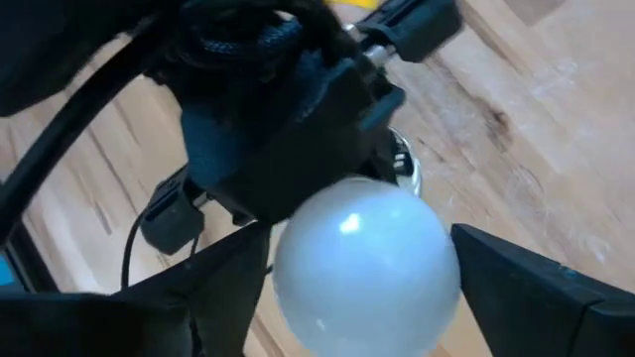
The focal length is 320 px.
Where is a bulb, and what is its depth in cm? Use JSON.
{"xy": [367, 284], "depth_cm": 8.5}
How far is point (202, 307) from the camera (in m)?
0.065
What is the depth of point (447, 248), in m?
0.093
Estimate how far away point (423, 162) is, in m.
0.227
